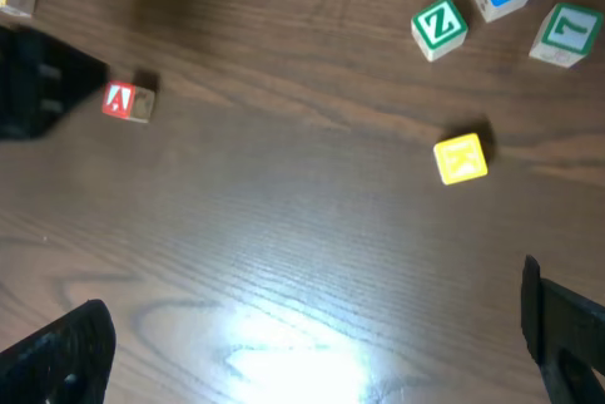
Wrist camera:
**Question:** If the block seen at (570, 26) were pushed straight toward the yellow cube seen at (459, 152), which way would it move from the camera's view, right or left?
**Answer:** left

**Question:** Someone meant to say 'the left one' of the yellow cube seen at (459, 152) and the block seen at (570, 26), as the camera sees them, but said 'the right one' by mistake. Which did they intend, the yellow cube seen at (459, 152) or the block seen at (570, 26)?
**Answer:** the yellow cube

